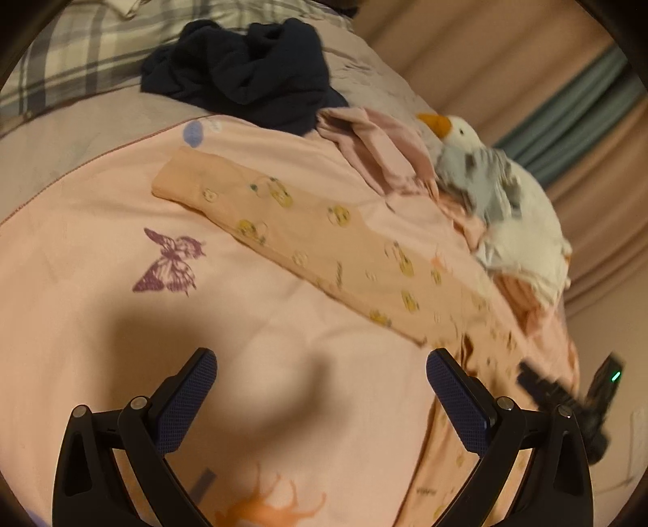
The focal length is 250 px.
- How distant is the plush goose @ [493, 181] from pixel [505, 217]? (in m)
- ~0.099 m
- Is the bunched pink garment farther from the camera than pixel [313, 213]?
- yes
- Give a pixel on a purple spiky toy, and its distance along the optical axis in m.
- I don't see any purple spiky toy in this image.
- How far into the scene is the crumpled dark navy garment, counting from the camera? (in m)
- ~0.200 m
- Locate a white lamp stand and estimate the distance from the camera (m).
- No white lamp stand in view, so I can't say.
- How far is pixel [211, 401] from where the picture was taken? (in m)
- ~0.125 m
